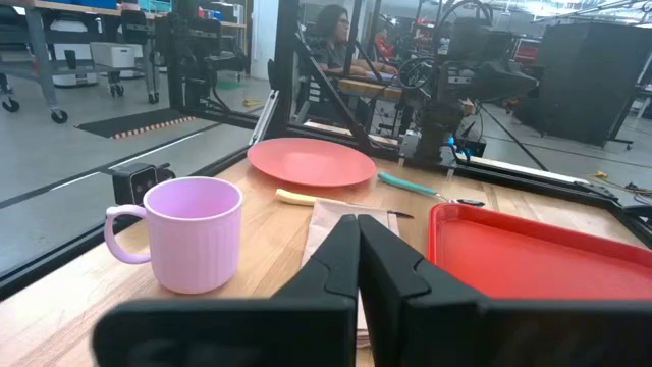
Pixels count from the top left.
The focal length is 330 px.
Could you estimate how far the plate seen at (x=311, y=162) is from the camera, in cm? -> 67.5
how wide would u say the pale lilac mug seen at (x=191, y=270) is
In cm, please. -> 12.0
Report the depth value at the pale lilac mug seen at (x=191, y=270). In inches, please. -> 11.6
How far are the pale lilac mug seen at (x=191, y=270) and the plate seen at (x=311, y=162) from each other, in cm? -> 40.8
